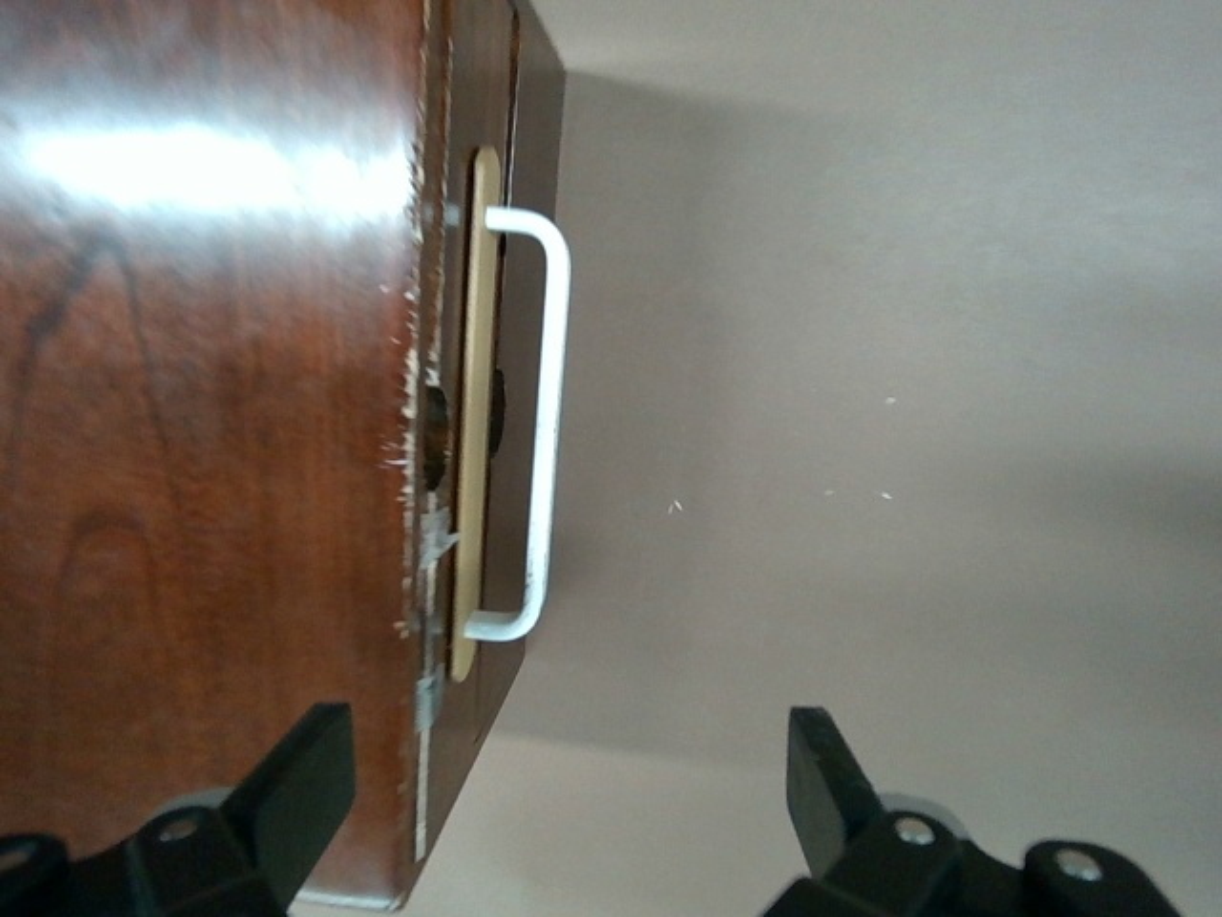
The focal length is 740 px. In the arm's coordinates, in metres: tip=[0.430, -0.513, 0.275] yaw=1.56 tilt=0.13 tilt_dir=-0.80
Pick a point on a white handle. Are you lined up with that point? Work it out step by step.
White handle: pixel (485, 625)
Spot straight below the gripper: (644, 486)
Offset right in the picture ≈ -0.055 m
Offset up in the picture ≈ -0.025 m
Picture right, in the arm's axes = (cos(yaw), sin(yaw)) = (cos(1.56), sin(1.56)) = (0.011, 1.000)
Picture up, in the arm's axes = (-sin(yaw), cos(yaw)) = (-1.000, 0.011)
Move = offset right × picture right + offset up × picture up = -0.055 × (0.011, 1.000) + (-0.025) × (-1.000, 0.011) = (0.024, -0.055) m
Target = tip + move = (0.430, -0.513) + (0.024, -0.055) = (0.454, -0.568) m
Length of the move = √(0.024² + (-0.055)²) = 0.060 m
Lined up (within 0.02 m)? 0.060 ≥ 0.02, so no
